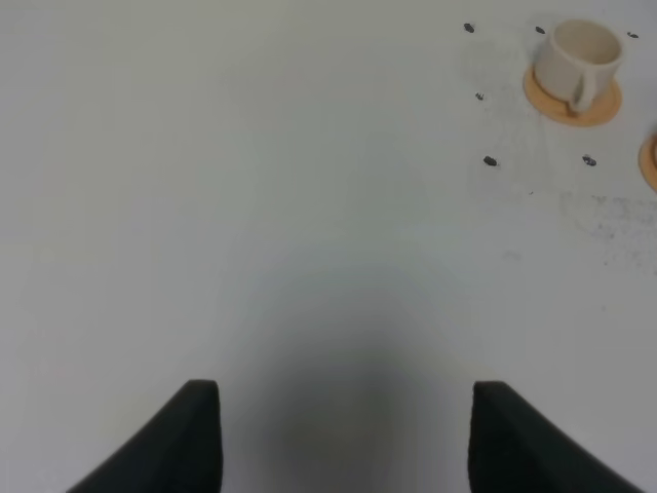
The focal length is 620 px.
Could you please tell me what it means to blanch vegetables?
Boiling them briefly, then cooling them quickly
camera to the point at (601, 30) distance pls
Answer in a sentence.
I'd estimate 48.2 cm.
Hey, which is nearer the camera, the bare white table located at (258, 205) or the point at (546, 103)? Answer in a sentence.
I'd say the bare white table located at (258, 205).
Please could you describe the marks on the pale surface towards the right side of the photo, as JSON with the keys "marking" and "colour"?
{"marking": "faint smudges and specks", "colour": "grey"}
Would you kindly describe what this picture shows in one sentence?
A pale, smooth surface seen from above, with a cream-coloured cup on a round tan coaster near the top right, a few small dark bits scattered around it, and two dark gripper fingers at the bottom edge.
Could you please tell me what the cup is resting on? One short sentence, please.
The cup is on a round, tan coaster.
